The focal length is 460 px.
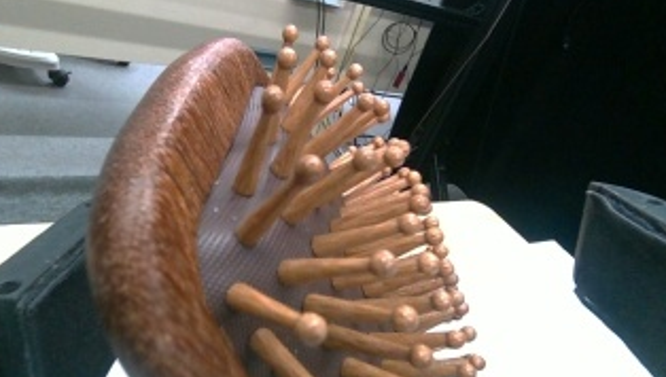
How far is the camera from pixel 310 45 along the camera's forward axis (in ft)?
4.71

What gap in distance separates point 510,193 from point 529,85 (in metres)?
0.34

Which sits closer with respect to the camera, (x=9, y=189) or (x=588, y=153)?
(x=9, y=189)

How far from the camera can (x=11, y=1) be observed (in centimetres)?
100.9

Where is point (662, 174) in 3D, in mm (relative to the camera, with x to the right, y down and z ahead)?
(782, -33, 1111)

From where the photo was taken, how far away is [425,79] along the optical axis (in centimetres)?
133.7

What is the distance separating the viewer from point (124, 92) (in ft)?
5.65

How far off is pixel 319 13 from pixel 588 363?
121.0 centimetres

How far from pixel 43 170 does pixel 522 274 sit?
1.28 m

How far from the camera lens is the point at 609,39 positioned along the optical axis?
3.843 feet

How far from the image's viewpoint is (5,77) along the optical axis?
5.041 feet

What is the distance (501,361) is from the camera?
0.34 meters

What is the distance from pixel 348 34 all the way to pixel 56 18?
82.3cm

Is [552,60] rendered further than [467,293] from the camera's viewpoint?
Yes

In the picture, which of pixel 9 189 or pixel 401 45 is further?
pixel 401 45

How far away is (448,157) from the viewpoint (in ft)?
4.83

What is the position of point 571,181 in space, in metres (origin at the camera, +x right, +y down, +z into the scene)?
(0.662, -0.021, 1.298)

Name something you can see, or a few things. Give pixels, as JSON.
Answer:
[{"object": "hairbrush", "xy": [217, 272]}]
